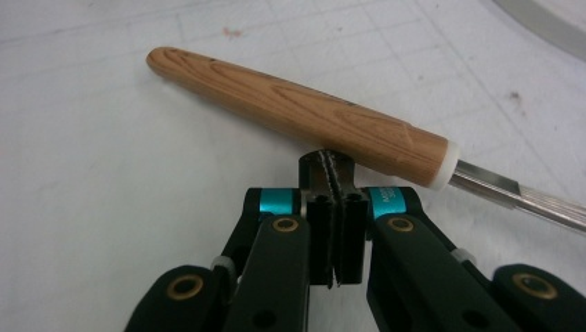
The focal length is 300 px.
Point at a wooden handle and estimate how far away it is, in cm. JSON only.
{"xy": [297, 115], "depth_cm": 10.3}
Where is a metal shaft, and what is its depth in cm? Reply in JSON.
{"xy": [510, 190], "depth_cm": 10.7}
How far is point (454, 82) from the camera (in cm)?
14.0
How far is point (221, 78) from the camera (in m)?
0.120
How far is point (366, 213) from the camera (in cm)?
7.7
